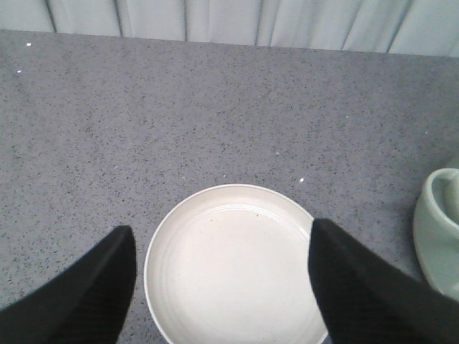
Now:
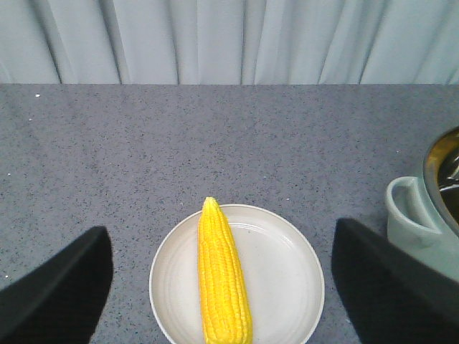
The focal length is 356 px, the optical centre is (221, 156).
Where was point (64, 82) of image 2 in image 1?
[58, 31]
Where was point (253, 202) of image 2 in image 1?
[263, 181]
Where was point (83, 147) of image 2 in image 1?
[77, 107]
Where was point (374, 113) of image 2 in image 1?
[403, 87]
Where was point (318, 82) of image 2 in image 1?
[343, 47]
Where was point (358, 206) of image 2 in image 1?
[379, 192]
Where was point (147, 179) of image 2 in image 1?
[147, 148]
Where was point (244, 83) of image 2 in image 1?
[259, 44]
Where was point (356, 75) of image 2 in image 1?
[385, 42]
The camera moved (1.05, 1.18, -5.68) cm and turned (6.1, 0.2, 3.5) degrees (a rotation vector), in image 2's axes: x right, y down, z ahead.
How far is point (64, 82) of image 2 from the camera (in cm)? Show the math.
In image 1: (58, 31)
Lens distortion: small
With the camera's turn undone = (58, 31) rotated by (-6.1, -0.2, -3.5) degrees = (55, 82)
Shift in x = 55 - 64 = -9 px, too small to triangulate
Depth ≈ 73.3 cm
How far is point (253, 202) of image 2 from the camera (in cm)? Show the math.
In image 1: (263, 181)
Lens distortion: small
With the camera's turn undone = (263, 181) rotated by (-6.1, -0.2, -3.5) degrees = (265, 217)
Shift in y = 217 - 202 = 15 px
Pixels from centre = 217 - 156 = 61 px
Depth = (focal length * move down - pixels from centre * move ahead) / shift = (356 * 1.18 - 61 * (-5.68)) / 15 = (420.08 - (-346.48)) / 15 = 766.56 / 15 = 51.1 cm
